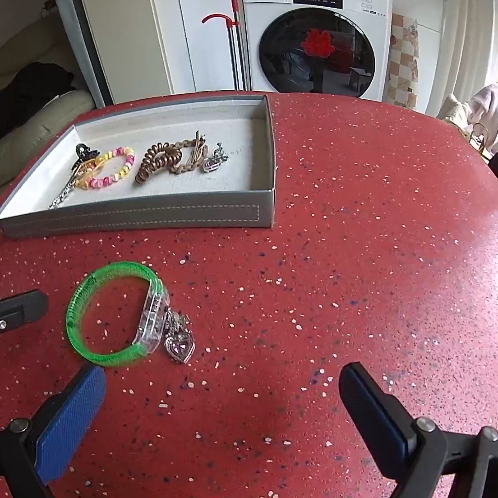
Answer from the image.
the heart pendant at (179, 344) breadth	1.7 centimetres
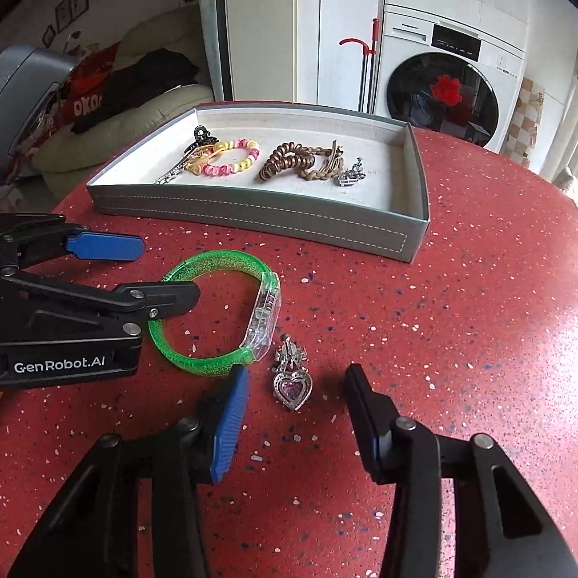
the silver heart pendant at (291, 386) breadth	1.7 centimetres
